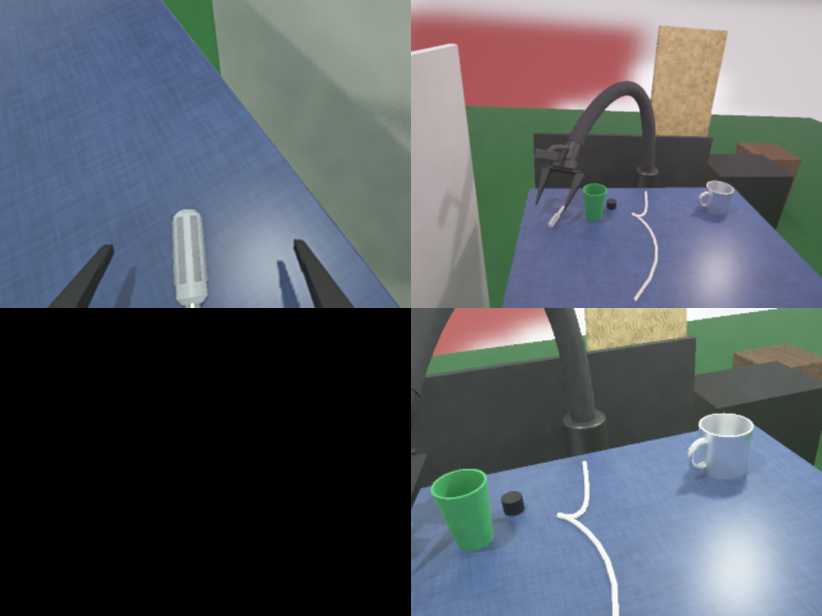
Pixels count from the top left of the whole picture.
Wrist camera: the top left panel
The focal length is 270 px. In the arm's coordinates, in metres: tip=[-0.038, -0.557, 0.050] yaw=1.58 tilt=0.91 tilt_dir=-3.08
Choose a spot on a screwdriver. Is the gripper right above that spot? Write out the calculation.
Screwdriver: pixel (190, 280)
Where the gripper would land if lowered vertically: (214, 258)
Error right in the image ≈ -0.012 m
Error up in the image ≈ -0.013 m
Image right, in the arm's axes = (cos(yaw), sin(yaw)) = (cos(1.58), sin(1.58)) = (-0.009, 1.000)
Image up, in the arm's axes = (-sin(yaw), cos(yaw)) = (-1.000, -0.009)
Move = error right × image right + error up × image up = -0.012 × (-0.009, 1.000) + (-0.013) × (-1.000, -0.009) = (0.013, -0.012) m
Goal = tip + move = (-0.038, -0.557) + (0.013, -0.012) = (-0.025, -0.569) m
Length of the move = √(0.013² + (-0.012)²) = 0.018 m
Lined up (within 0.02 m)? 0.018 < 0.02, so yes
